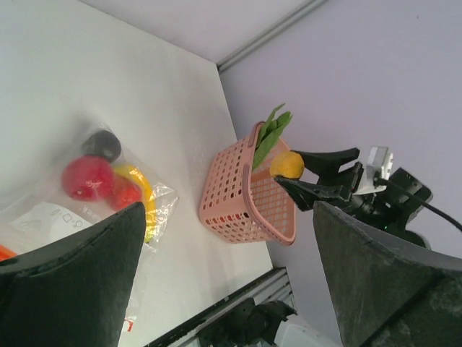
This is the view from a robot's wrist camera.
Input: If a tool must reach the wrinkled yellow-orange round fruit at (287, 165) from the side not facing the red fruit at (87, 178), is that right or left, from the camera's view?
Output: right
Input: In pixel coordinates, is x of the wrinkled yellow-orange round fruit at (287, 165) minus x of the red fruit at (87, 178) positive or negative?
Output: positive
